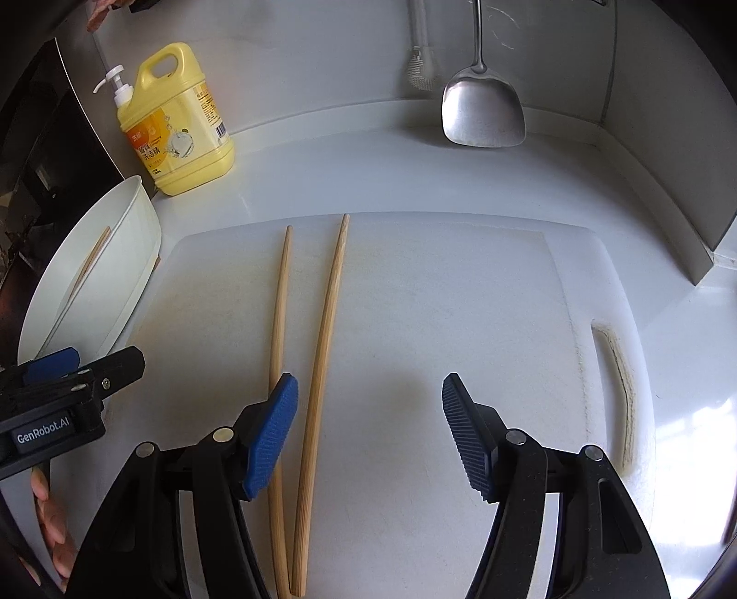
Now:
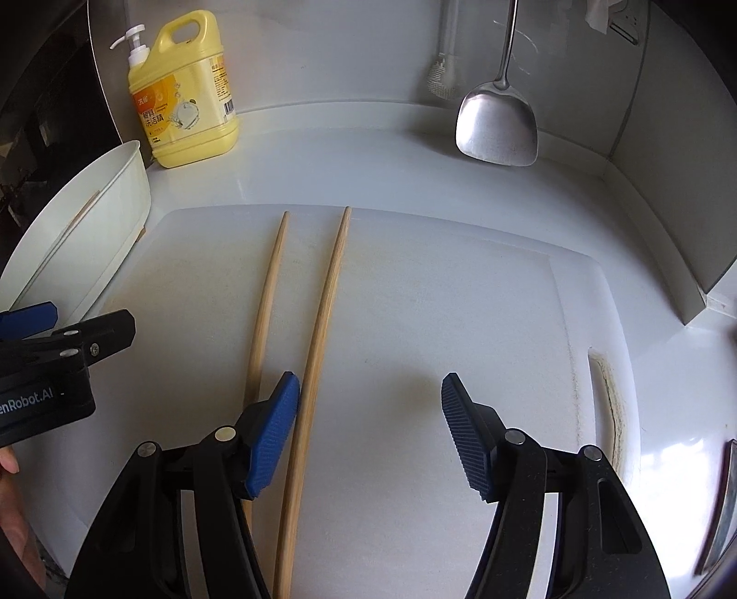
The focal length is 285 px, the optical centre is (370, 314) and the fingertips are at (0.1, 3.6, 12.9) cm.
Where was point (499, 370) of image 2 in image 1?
[498, 350]
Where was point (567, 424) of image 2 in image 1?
[572, 397]
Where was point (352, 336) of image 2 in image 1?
[354, 335]
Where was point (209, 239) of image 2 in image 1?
[221, 260]
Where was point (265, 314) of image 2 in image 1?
[280, 322]
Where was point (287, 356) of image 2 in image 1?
[298, 359]
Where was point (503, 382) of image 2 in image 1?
[503, 362]
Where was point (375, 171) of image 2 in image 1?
[369, 172]
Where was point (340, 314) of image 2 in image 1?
[342, 314]
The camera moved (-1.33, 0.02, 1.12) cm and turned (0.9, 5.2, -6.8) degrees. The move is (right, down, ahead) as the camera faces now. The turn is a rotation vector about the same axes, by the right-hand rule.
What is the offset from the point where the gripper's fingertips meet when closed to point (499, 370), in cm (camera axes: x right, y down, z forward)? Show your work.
Match in image 1: (498, 350)
Lens distortion: small
Without the rotation = (498, 350) rotated by (-0.9, -5.2, 6.8) degrees = (463, 366)
Disparity in x = 463 - 499 = -36 px
Pixels from centre = 463 - 370 = 93 px
Depth = (focal length * move right - pixels from centre * move ahead) / disparity = (285 * (-1.33) - 93 * 1.12) / (-36) = (-379.05 - 104.16) / (-36) = -483.21 / (-36) = 13.4 cm
Right of the camera: about 6.6 cm
Down from the camera: about 2.9 cm
Offset = (right, down, depth) - fingertips = (6.6, 2.9, 13.4) - (0.1, 3.6, 12.9) = (6.5, -0.7, 0.5) cm
Between the fingers? no
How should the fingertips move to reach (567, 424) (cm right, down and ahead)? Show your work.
Match in image 1: (572, 397)
Lens distortion: too large to triangulate
Estimated depth: about 11.3 cm
Right of the camera: about 10.2 cm
Down from the camera: about 5.7 cm
Offset = (right, down, depth) - fingertips = (10.2, 5.7, 11.3) - (0.1, 3.6, 12.9) = (10.1, 2.1, -1.6) cm
Between the fingers? no
